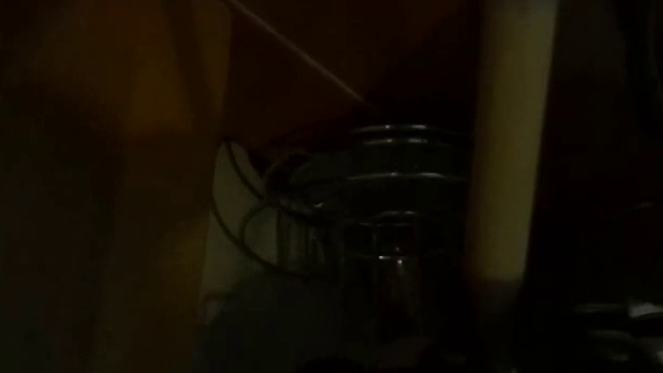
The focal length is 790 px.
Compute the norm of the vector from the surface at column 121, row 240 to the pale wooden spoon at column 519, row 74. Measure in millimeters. 151 millimeters or so.
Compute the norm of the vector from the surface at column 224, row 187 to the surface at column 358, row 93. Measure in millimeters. 122 millimeters or so.
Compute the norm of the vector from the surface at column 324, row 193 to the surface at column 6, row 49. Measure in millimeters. 213 millimeters or so.
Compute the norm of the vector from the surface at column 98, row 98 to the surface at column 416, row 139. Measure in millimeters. 186 millimeters or so.
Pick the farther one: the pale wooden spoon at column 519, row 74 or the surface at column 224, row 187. The surface at column 224, row 187 is further away.
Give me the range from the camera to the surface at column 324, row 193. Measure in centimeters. It's about 42.2 centimeters away.
